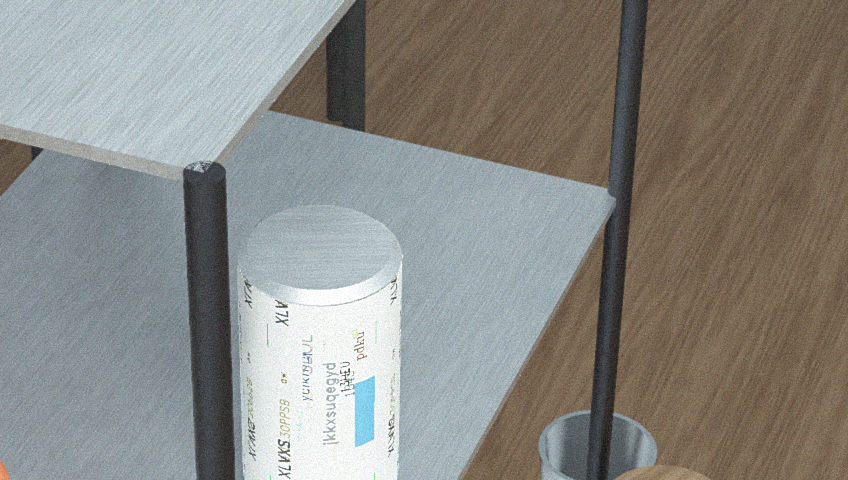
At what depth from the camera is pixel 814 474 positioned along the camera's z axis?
2.919 meters

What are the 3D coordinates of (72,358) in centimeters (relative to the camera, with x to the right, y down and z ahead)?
(-15.9, 5.4, 113.2)

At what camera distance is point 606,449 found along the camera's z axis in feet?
4.399

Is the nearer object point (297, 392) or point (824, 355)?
point (297, 392)

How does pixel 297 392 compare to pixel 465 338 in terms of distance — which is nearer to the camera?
pixel 297 392

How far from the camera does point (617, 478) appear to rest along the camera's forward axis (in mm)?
1327

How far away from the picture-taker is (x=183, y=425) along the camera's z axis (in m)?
1.096

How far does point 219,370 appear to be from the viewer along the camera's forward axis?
750 mm

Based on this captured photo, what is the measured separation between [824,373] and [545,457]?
5.625 feet

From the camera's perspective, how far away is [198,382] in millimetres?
754

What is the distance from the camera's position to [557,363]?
3.076 meters

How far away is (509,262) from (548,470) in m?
0.240

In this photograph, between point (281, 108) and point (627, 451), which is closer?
point (627, 451)

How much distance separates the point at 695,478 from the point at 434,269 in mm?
225

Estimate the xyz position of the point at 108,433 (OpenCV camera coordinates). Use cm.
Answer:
(-13.7, 8.4, 109.1)

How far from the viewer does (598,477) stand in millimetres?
1351

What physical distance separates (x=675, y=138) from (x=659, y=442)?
654mm

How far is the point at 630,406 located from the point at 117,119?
7.590 ft

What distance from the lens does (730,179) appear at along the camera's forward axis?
3.408m

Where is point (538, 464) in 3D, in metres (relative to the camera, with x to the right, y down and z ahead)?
(0.134, 0.262, 2.923)

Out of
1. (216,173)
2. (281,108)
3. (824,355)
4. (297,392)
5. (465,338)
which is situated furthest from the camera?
(281,108)

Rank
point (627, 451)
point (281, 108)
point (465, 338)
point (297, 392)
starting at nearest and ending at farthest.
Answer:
point (297, 392) → point (465, 338) → point (627, 451) → point (281, 108)

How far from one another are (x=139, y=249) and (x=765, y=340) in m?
2.006
